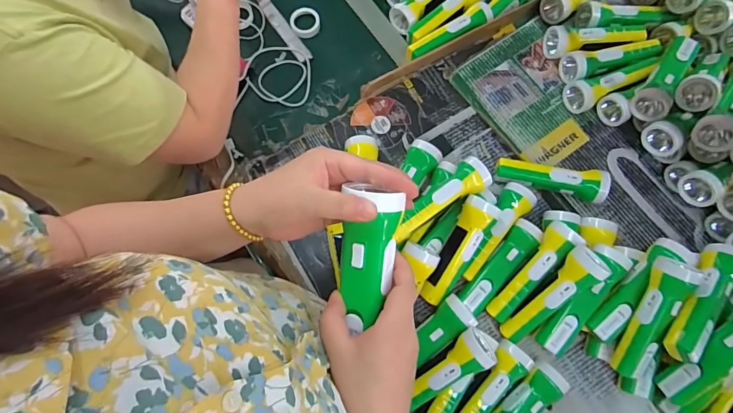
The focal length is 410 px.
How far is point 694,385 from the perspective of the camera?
1.786 feet

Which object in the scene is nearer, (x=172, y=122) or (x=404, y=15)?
(x=172, y=122)

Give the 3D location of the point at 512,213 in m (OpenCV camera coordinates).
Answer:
(0.227, 0.011, 0.637)

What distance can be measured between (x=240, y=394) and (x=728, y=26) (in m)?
0.930

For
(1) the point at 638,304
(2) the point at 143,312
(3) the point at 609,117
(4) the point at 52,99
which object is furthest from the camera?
(3) the point at 609,117

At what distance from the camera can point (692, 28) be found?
2.388 feet

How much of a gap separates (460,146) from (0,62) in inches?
23.79

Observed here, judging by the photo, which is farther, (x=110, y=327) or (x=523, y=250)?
(x=523, y=250)

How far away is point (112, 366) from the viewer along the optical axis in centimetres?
20.4

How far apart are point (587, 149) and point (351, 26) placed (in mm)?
491

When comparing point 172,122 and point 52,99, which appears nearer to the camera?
point 52,99

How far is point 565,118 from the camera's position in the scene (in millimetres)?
730

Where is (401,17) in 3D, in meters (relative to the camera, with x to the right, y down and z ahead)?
(0.066, -0.352, 0.762)

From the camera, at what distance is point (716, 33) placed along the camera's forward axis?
70.9cm

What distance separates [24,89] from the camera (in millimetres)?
382

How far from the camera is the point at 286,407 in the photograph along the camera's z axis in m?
0.247

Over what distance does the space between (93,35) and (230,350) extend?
39.0 cm

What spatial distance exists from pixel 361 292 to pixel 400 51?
1.826ft

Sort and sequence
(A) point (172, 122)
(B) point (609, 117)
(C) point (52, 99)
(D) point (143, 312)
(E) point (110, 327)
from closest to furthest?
(E) point (110, 327) → (D) point (143, 312) → (C) point (52, 99) → (A) point (172, 122) → (B) point (609, 117)

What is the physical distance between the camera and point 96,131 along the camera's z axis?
1.460 feet

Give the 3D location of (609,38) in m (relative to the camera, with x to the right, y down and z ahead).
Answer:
(0.432, -0.300, 0.727)

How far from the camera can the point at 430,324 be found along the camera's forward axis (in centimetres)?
58.6

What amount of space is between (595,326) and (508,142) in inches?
12.75
